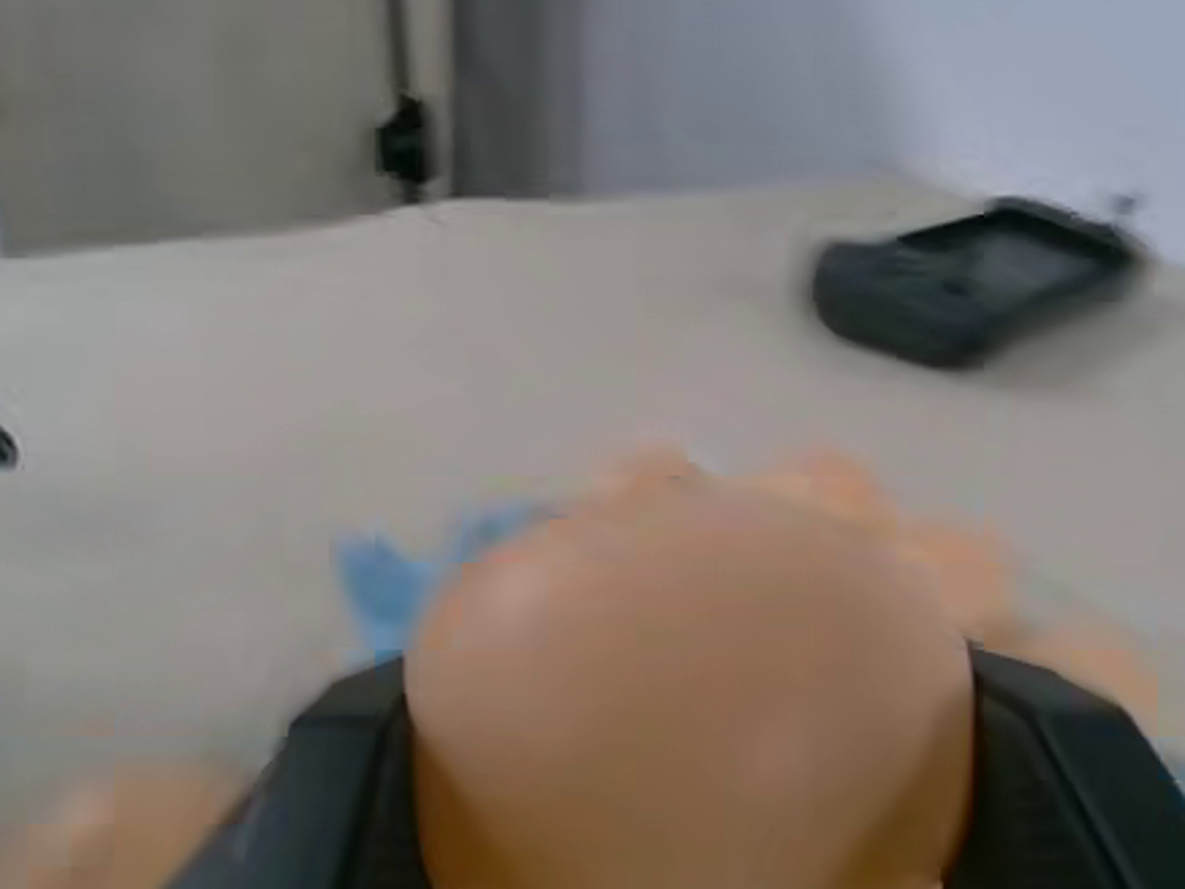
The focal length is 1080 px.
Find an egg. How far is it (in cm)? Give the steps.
Location: (694, 702)
Opposite edges: (417, 754), (972, 705)
Size in the image = sqrt((972 - 417)**2 + (754 - 705)**2) = 557 px
Real size ~ 4.3 cm
Depth = focal length * real size / size in the image = 1080 * 4.3 / 557 = 8.3 cm
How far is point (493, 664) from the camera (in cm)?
8.1
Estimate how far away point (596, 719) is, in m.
0.077
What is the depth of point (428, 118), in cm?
95.1
